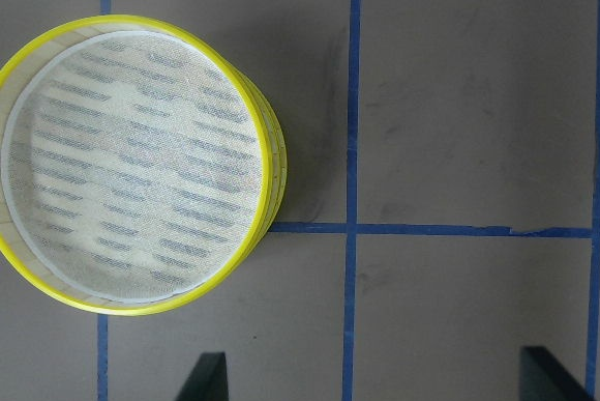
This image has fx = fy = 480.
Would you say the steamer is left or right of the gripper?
left
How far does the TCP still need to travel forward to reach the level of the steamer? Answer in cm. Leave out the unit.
22.5
